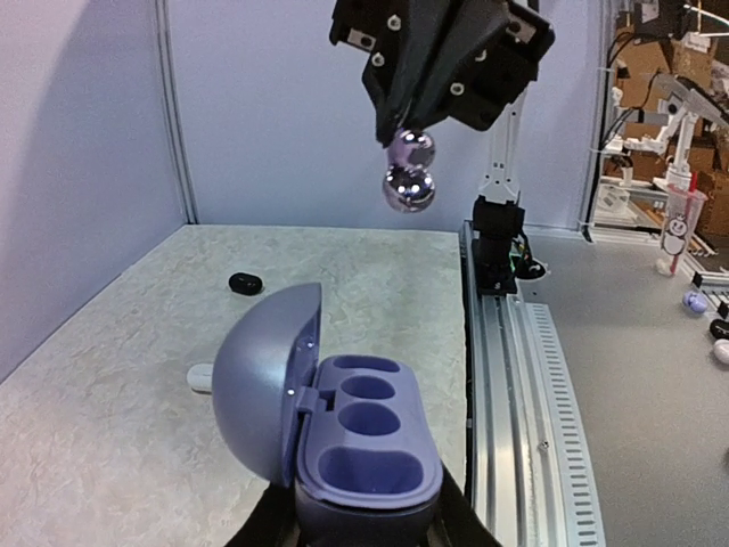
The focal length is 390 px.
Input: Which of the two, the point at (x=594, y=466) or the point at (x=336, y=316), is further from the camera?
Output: The point at (x=336, y=316).
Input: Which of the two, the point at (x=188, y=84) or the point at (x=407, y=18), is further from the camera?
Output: The point at (x=188, y=84).
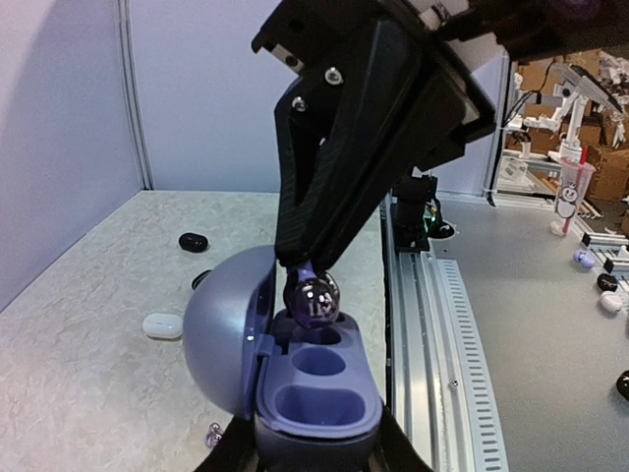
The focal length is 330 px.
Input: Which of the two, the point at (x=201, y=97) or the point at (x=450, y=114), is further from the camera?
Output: The point at (x=201, y=97).
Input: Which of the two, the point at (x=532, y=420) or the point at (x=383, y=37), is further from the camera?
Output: The point at (x=532, y=420).
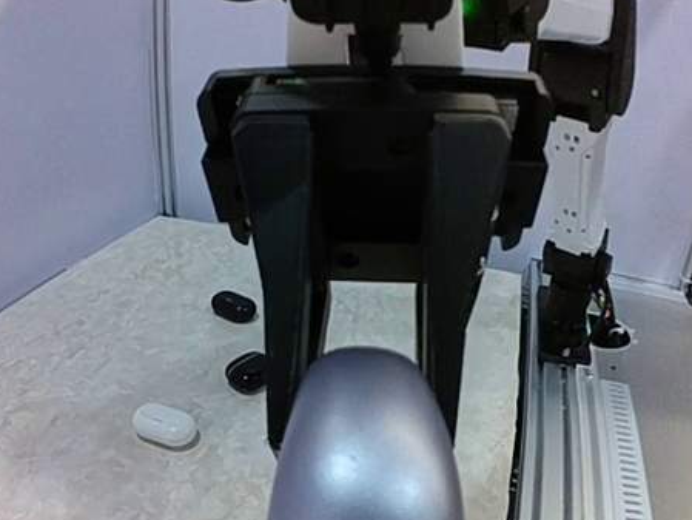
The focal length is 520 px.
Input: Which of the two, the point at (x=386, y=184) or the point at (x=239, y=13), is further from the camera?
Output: The point at (x=239, y=13).
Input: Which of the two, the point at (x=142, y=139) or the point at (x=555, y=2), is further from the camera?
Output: The point at (x=142, y=139).
